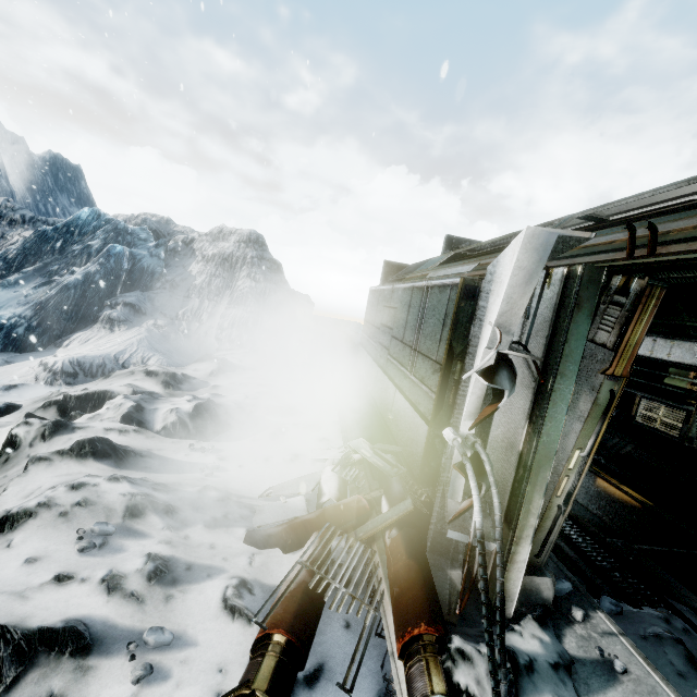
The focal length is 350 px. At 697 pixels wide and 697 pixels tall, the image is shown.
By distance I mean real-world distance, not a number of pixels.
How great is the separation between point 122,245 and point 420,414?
1543 cm

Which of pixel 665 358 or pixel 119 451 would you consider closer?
pixel 119 451

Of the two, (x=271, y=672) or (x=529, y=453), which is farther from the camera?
(x=529, y=453)

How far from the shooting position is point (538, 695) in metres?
2.09

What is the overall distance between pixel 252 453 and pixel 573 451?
4.29 meters

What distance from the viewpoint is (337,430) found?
254 inches

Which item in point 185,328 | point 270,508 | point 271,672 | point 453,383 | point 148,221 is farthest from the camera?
point 148,221

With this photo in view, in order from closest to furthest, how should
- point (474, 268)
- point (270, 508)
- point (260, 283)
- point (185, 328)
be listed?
1. point (270, 508)
2. point (474, 268)
3. point (185, 328)
4. point (260, 283)

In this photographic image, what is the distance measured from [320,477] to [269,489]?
2.16 ft

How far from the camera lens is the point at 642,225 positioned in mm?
2551

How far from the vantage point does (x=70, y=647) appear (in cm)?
207

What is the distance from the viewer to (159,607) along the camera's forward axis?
2.44 m

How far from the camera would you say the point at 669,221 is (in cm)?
234

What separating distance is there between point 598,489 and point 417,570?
5568 mm

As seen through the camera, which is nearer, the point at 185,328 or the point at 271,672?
the point at 271,672

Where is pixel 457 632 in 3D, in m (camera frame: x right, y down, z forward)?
(0.77, 1.99, 2.45)

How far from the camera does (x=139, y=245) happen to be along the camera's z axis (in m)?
15.1

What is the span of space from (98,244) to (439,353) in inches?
612

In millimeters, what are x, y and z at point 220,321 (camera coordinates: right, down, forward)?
(-4871, -1016, 13266)

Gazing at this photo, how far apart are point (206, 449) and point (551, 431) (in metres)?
4.65

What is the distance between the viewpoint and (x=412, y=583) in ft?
8.68

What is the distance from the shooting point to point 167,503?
131 inches

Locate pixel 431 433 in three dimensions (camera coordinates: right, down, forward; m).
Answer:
(1.03, 1.06, 4.33)
